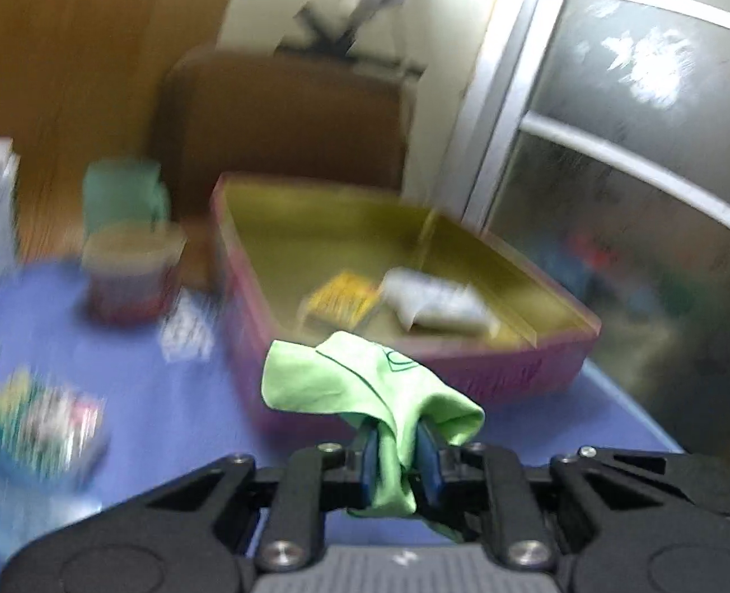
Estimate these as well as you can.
the bright green cloth located at [373, 390] z-depth (cm)	13.0
dist the white packet located at [435, 306] to the bright green cloth located at [373, 390] (cm)	26.7
the green mug located at [124, 199] depth (from camera) (cm)	34.4
farther from camera (the round tub located at [130, 272] vs the spot at pixel [693, 112])	spot at pixel [693, 112]
the open pink tin located at [396, 261] vs the yellow packet located at [340, 300] closest	yellow packet
the yellow packet located at [340, 300] to the open pink tin located at [396, 261] dist (cm)	16.9
